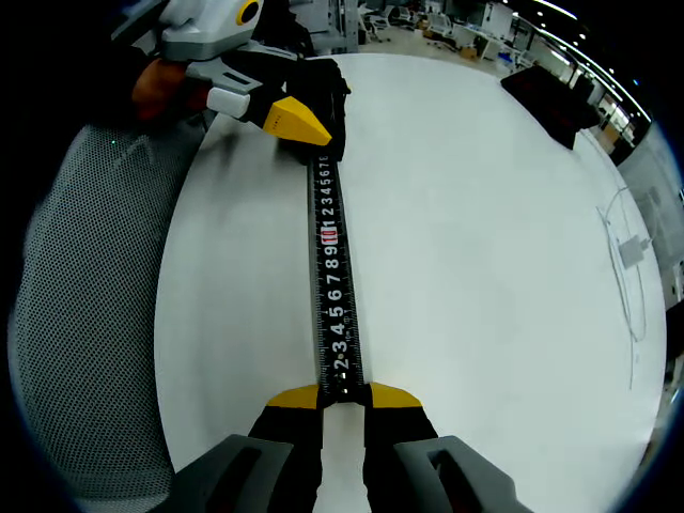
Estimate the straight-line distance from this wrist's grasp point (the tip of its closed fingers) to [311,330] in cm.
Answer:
3.6

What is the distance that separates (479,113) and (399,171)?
0.185 metres

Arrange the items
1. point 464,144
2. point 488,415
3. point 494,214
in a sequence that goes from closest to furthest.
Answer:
point 488,415 → point 494,214 → point 464,144

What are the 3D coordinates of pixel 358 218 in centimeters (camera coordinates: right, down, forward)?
(1.1, -3.7, 15.8)

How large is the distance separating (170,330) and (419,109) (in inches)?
12.99

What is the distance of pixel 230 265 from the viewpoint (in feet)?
0.497

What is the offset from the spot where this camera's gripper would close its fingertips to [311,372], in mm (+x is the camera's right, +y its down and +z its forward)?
(-23, -1, 1)

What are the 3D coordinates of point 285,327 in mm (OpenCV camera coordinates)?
(-36, 35, 135)

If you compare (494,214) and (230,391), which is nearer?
(230,391)

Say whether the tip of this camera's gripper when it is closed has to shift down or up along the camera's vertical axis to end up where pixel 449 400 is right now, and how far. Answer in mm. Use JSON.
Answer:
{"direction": "down", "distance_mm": 20}

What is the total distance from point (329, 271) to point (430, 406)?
104mm

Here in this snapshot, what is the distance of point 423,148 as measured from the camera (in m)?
0.180

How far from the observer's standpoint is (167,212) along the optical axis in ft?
0.632

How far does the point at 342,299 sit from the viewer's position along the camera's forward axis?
118 mm

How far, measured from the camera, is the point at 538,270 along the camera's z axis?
5.42 inches

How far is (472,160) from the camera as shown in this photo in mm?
175

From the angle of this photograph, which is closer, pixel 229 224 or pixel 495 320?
pixel 495 320

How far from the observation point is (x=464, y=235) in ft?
0.493

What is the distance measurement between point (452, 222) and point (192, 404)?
23.8 centimetres

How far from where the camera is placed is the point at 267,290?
14.4 cm

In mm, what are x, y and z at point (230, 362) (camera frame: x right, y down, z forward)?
(-75, 61, 129)

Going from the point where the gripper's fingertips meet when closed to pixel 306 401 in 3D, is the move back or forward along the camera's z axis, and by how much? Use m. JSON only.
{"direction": "back", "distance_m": 0.041}

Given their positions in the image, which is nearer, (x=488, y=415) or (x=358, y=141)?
(x=488, y=415)

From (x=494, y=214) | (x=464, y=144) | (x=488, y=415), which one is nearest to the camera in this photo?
(x=488, y=415)

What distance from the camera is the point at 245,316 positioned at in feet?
0.455

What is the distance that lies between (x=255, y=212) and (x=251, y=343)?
3.89 inches

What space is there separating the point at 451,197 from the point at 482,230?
0.037m
